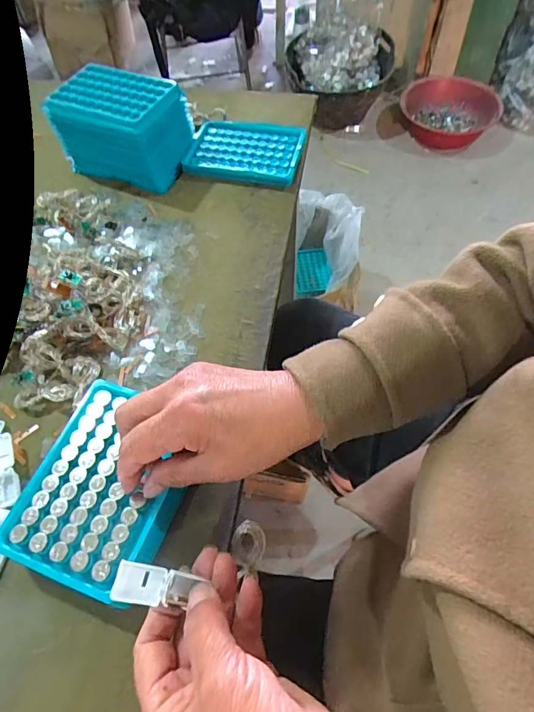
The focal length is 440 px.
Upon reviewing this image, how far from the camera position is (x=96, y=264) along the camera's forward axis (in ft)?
1.445

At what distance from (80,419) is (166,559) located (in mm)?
117

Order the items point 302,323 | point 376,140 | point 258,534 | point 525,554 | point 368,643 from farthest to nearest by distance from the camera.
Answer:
point 376,140
point 302,323
point 368,643
point 258,534
point 525,554

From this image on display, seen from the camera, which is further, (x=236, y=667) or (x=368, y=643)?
(x=368, y=643)

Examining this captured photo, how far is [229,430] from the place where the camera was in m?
0.260

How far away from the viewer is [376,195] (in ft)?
4.961

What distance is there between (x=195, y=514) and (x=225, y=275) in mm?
231

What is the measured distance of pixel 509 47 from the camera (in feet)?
5.496

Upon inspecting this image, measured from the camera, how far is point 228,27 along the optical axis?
154.8 cm

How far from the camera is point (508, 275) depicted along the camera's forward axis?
292 mm

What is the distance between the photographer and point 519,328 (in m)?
0.285

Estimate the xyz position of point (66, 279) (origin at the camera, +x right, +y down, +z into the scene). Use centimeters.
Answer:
(-17.6, -6.7, 39.0)

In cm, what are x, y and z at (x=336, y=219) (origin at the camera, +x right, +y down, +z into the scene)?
(16.8, -33.0, 107.3)

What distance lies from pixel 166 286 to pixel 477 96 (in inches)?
75.16

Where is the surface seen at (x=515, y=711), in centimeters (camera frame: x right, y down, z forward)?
(8.8, 12.6, 15.7)

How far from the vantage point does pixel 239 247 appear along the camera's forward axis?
1.519 ft

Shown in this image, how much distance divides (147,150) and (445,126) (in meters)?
1.560

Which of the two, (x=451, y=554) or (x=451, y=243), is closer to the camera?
(x=451, y=554)

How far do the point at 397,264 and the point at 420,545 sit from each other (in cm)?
127.7

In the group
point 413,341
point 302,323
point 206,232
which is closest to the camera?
point 413,341

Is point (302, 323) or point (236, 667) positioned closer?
point (236, 667)

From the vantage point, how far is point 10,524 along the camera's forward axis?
11.41 inches

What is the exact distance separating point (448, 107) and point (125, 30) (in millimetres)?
1294
